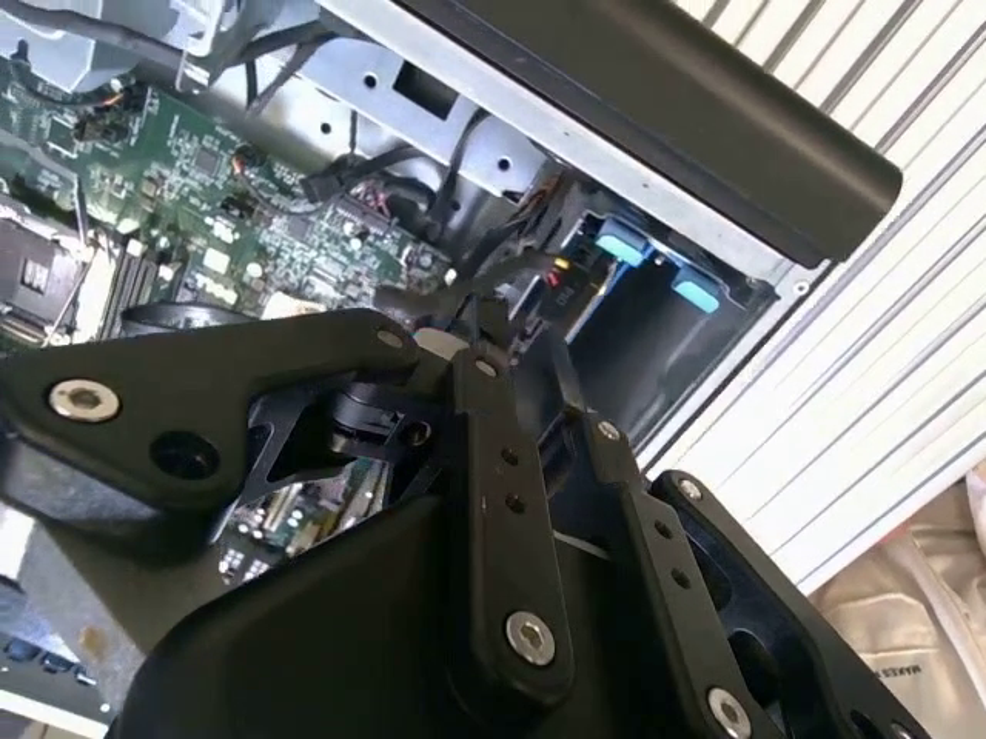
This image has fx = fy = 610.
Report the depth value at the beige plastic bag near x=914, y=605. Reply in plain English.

23.6 inches.

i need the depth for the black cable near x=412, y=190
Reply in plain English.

Around 12.8 inches.

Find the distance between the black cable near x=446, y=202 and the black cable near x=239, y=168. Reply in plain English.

About 5.1 inches, straight-line.

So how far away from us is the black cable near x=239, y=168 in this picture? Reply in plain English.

Depth: 12.5 inches.

